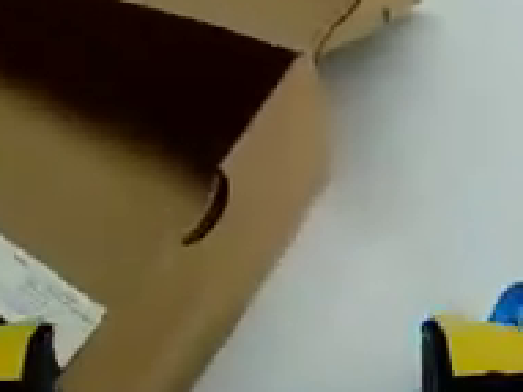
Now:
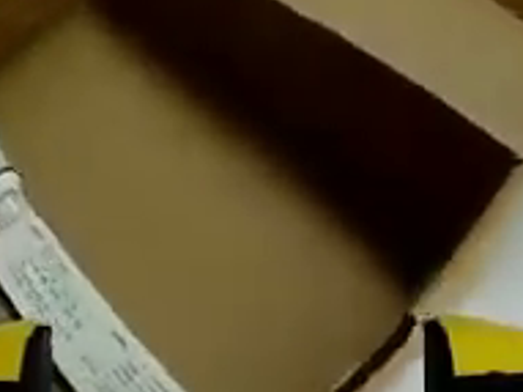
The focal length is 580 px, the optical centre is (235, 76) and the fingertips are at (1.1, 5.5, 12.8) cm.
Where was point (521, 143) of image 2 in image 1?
[296, 43]
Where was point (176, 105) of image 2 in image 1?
[55, 119]
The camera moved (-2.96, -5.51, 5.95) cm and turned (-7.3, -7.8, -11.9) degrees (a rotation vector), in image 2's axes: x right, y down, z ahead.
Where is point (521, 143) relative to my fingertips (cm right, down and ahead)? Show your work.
Same point in image 1: (296, 43)
Lens distortion: noticeable, but triangulation still works here
Corrected for the turn = (296, 43) rotated by (7.3, 7.8, 11.9) degrees = (392, -11)
Disparity in y = -11 - 143 = -154 px
Pixels from centre = -11 - 76 = -87 px
Depth = (focal length × move down - pixels from centre × move ahead) / disparity = (580 × (-5.51) - (-87) × 5.95) / (-154) = (-3195.8 - (-517.65)) / (-154) = -2678.15 / (-154) = 17.4 cm
Right of the camera ≈ 9.5 cm
Down from the camera ≈ 2.2 cm
Offset = (right, down, depth) - fingertips = (9.5, 2.2, 17.4) - (1.1, 5.5, 12.8) = (8.4, -3.3, 4.6) cm
Between the fingers? no
